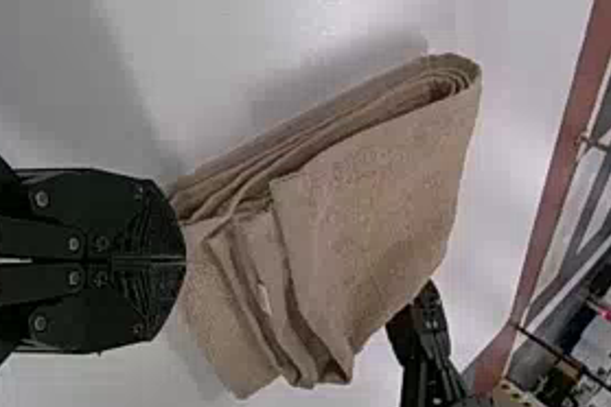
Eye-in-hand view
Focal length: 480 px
The span of the towel at column 316, row 213 from edge to edge is 19.4 centimetres.
